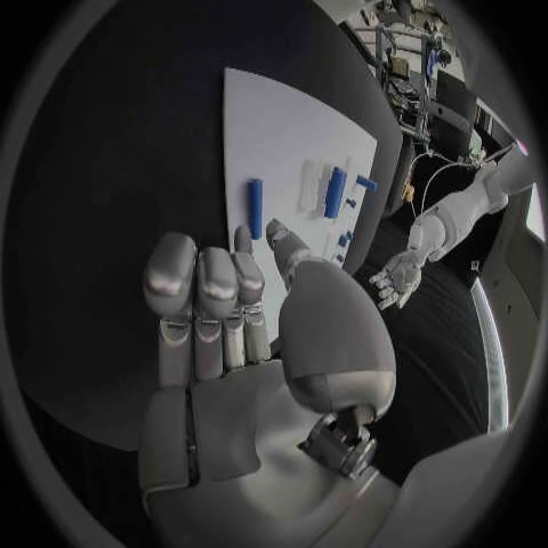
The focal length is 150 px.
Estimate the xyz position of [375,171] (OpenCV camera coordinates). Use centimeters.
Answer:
(29.8, -23.0, 33.8)

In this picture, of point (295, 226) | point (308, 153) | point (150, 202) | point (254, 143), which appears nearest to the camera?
point (150, 202)

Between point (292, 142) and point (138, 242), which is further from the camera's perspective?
point (292, 142)

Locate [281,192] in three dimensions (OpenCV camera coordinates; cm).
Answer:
(1.4, -7.7, 17.4)

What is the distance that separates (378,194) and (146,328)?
0.677 meters

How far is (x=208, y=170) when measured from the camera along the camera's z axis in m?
0.117

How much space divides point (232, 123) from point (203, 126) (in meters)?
0.024

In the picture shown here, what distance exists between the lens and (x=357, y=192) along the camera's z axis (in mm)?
304

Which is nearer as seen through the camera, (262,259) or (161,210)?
(161,210)

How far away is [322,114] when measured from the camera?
150mm

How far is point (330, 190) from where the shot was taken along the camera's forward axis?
199mm

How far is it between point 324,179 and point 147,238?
9.26 inches

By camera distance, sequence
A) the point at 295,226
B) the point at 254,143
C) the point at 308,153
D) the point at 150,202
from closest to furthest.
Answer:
the point at 150,202 < the point at 254,143 < the point at 308,153 < the point at 295,226

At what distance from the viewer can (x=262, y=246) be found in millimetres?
194

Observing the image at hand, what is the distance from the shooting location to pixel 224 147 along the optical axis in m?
0.112

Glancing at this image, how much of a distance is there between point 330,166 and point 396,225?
2.711 metres

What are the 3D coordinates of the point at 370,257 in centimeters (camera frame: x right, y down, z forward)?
(101.9, -12.9, 135.6)

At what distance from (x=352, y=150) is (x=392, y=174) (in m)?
0.485

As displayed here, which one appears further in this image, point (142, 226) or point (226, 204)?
point (226, 204)

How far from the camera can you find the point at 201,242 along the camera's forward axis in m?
0.145

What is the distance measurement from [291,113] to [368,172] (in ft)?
0.940

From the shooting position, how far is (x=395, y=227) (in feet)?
6.317

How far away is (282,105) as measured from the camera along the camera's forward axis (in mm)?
119
